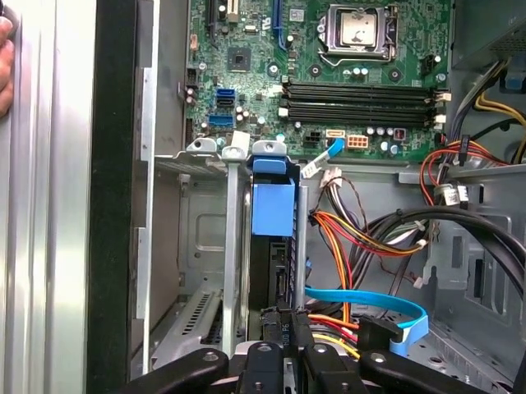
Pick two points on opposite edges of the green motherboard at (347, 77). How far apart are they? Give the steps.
True span ≈ 24.9 cm
Edges: (187, 72), (447, 81)
Span in pixels = √((447 - 187)² + (81 - 72)²) = 260 px
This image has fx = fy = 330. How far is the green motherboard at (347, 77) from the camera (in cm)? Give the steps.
Depth = focal length × true span / span in pixels = 330 × 24.9 / 260 = 31.6 cm
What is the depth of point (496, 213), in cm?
23.9
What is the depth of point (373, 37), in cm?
30.4
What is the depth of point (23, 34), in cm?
32.1
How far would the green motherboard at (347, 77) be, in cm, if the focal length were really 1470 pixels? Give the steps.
Depth = focal length × true span / span in pixels = 1470 × 24.9 / 260 = 140.8 cm
